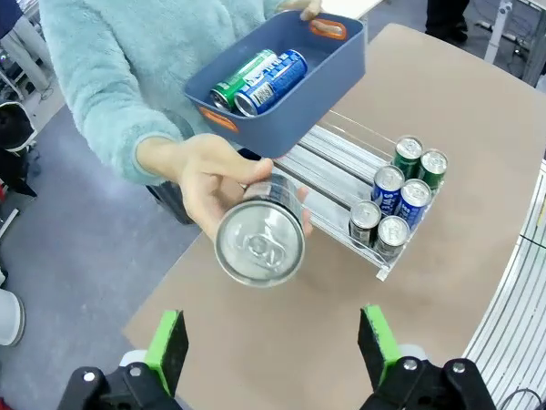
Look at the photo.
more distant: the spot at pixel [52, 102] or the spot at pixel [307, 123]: The spot at pixel [52, 102].
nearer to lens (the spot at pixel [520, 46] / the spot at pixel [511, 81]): The spot at pixel [511, 81].
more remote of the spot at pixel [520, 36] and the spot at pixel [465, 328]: The spot at pixel [520, 36].
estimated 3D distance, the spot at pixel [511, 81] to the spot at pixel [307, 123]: 2.5 ft.
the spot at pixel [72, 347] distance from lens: 5.0 ft.
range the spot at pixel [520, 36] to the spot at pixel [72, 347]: 13.3 ft.
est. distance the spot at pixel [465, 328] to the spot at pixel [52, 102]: 12.1 ft.
